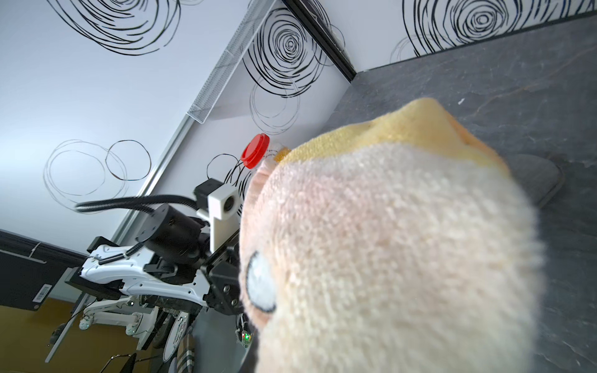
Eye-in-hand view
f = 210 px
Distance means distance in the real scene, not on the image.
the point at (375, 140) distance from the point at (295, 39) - 81.8 centimetres.
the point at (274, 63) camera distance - 73.0 centimetres.
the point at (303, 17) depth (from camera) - 71.3 centimetres.
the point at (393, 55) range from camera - 64.1 centimetres.
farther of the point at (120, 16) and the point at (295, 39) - The point at (295, 39).
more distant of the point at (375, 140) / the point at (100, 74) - The point at (100, 74).
